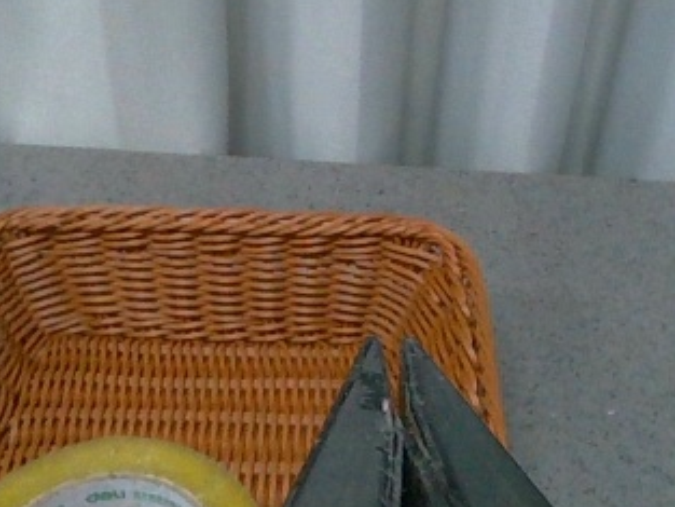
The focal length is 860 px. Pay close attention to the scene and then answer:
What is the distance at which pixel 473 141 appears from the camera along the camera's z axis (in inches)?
23.59

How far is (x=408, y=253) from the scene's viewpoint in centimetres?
41.1

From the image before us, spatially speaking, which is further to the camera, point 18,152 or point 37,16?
point 18,152

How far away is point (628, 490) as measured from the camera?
0.387m

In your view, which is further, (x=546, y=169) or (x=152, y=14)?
(x=546, y=169)

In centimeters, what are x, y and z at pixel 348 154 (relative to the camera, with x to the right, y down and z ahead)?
(0.7, -6.9, 59.1)

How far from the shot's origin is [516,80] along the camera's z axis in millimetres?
554

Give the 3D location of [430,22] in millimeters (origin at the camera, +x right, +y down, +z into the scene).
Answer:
(61, -153, 560)

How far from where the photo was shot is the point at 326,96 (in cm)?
56.5

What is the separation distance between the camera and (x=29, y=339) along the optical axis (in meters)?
0.415

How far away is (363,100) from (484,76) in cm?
8.2

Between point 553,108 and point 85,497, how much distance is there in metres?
0.391

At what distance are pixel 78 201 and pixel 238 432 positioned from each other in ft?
0.750

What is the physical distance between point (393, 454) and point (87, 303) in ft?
1.202

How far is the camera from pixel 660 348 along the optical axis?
0.457m

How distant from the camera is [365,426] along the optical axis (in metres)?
0.083

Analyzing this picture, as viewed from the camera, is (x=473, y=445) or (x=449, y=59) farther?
(x=449, y=59)

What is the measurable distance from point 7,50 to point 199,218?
238 mm

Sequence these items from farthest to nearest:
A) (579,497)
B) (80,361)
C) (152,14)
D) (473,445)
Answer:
(152,14), (80,361), (579,497), (473,445)

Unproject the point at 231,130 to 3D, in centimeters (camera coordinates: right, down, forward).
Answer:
(-7.5, -8.7, 60.1)

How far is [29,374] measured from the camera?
15.99 inches

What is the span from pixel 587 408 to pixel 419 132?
0.824 feet

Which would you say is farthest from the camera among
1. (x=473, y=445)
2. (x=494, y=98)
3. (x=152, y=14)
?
(x=494, y=98)
